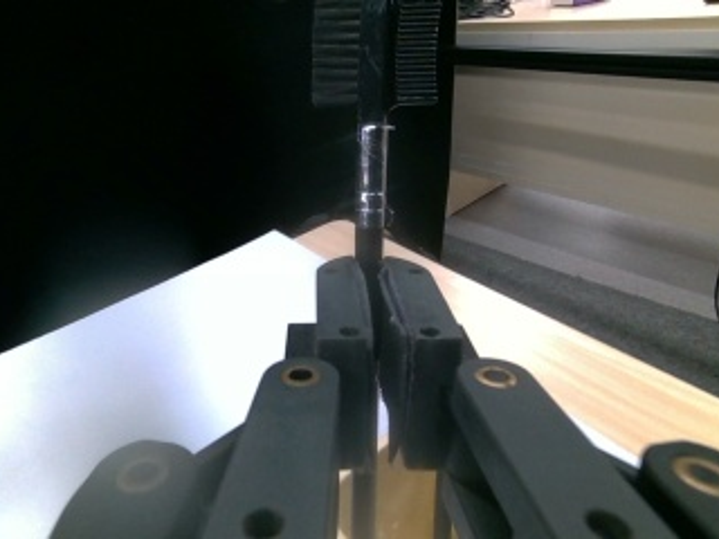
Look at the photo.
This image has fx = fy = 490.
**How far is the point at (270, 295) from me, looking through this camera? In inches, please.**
About 19.8 in from the camera.

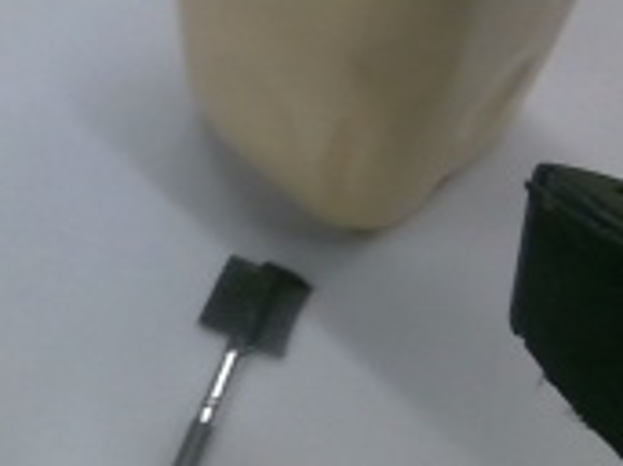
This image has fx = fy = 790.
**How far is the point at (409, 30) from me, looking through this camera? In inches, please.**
About 6.1 in from the camera.

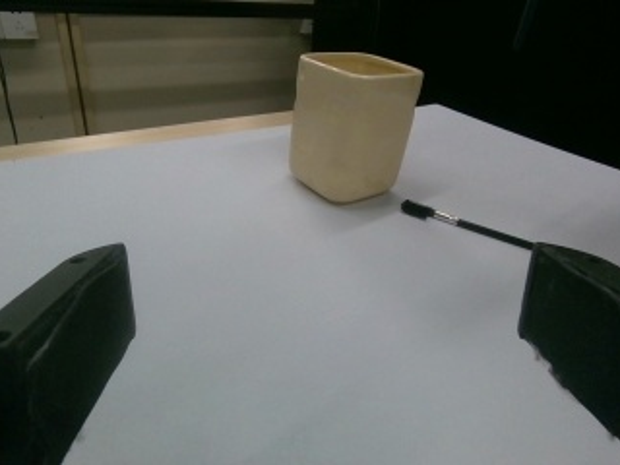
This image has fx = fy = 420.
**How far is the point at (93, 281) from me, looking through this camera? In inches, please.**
About 2.8 in from the camera.

